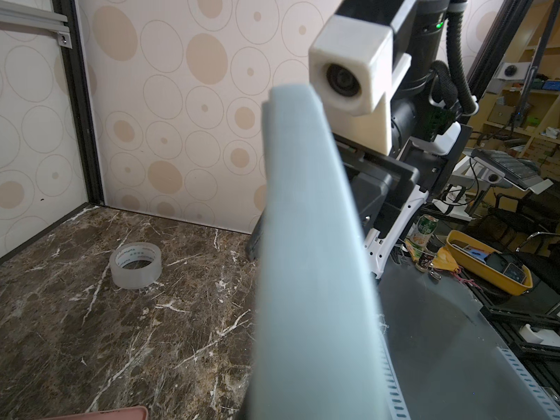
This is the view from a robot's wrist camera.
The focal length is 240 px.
Question: Camera distance of the surface at column 57, row 59? Tell me briefly.
Answer: I'd say 59 cm.

Question: Estimate the distance between the camera and the surface at column 105, row 321. Tell me briefly.
Answer: The surface at column 105, row 321 sits about 46 cm away.

Question: What distance is the surface at column 476, row 398 from the camera at? Tell me briefly.
Answer: About 46 cm.

Question: Say which is nearer to the lens: the surface at column 377, row 161 or the surface at column 36, row 208. Tell me briefly.
Answer: the surface at column 377, row 161

